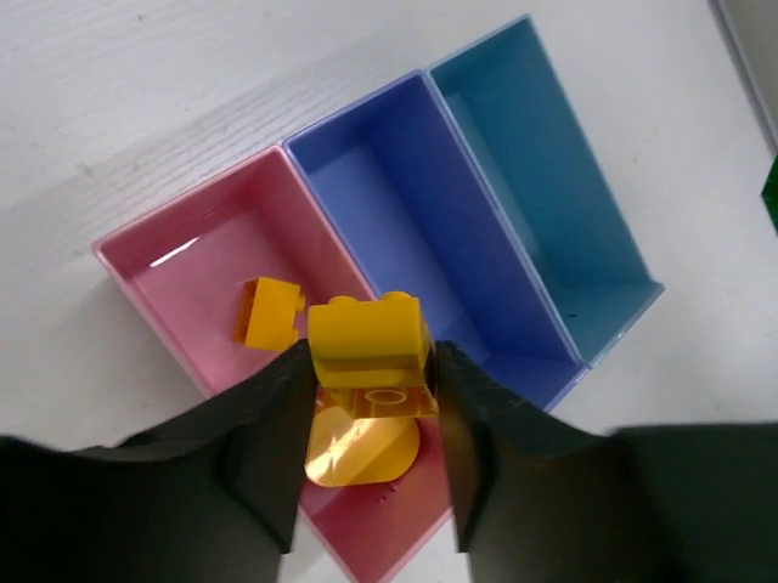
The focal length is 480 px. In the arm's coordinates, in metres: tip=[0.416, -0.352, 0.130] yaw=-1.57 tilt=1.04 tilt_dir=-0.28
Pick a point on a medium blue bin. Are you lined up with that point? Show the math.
Medium blue bin: at (499, 85)
Going straight down, the gripper lands at: (373, 350)
Error right in the picture ≈ 0.105 m
Error up in the picture ≈ 0.147 m
Picture right, in the arm's axes = (cos(yaw), sin(yaw)) = (cos(-1.57), sin(-1.57)) = (0.001, -1.000)
Picture up, in the arm's axes = (-sin(yaw), cos(yaw)) = (1.000, 0.001)
Move = error right × picture right + error up × picture up = 0.105 × (0.001, -1.000) + 0.147 × (1.000, 0.001) = (0.147, -0.105) m
Goal = tip + move = (0.416, -0.352) + (0.147, -0.105) = (0.563, -0.457) m
Distance to move = √(0.147² + (-0.105)²) = 0.181 m
Lined up (within 0.02 m)? 0.181 ≥ 0.02, so no
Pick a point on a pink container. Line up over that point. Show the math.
Pink container: at (252, 224)
Going straight down, the gripper lands at: (373, 350)
Error right in the picture ≈ -0.022 m
Error up in the picture ≈ 0.061 m
Picture right, in the arm's axes = (cos(yaw), sin(yaw)) = (cos(-1.57), sin(-1.57)) = (0.001, -1.000)
Picture up, in the arm's axes = (-sin(yaw), cos(yaw)) = (1.000, 0.001)
Move = error right × picture right + error up × picture up = -0.022 × (0.001, -1.000) + 0.061 × (1.000, 0.001) = (0.061, 0.022) m
Goal = tip + move = (0.416, -0.352) + (0.061, 0.022) = (0.477, -0.330) m
Distance to move = √(0.061² + 0.022²) = 0.065 m
Lined up before moving (within 0.02 m)? 0.065 ≥ 0.02, so no
